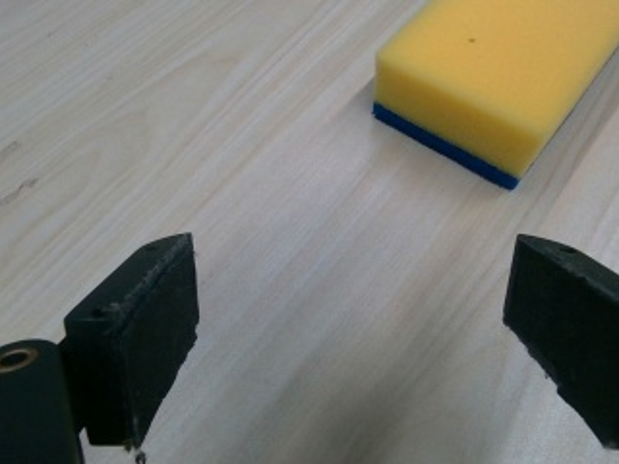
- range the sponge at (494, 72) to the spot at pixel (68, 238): 18 centimeters
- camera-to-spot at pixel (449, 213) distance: 16 centimeters
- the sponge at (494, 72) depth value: 15 centimeters
